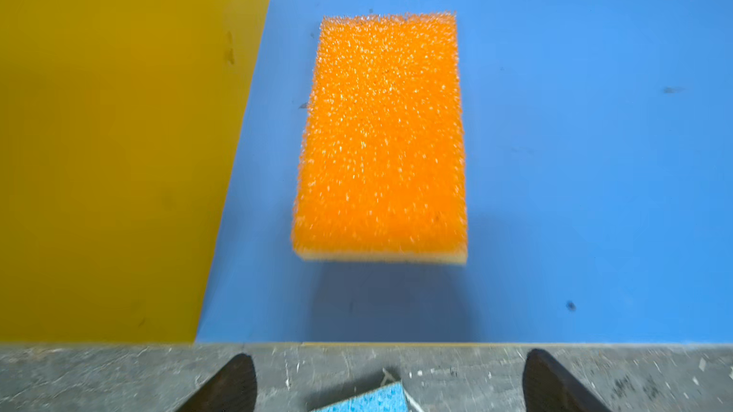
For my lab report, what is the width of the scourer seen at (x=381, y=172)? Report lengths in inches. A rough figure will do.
Approx. 3 in

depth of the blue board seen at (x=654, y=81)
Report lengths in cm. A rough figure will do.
Approx. 16 cm

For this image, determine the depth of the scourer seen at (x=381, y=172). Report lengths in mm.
Approx. 134 mm

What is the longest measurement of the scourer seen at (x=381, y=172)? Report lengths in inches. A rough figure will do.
Approx. 5 in

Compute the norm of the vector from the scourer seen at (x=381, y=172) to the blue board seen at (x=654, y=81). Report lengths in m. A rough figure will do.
Approx. 0.15 m

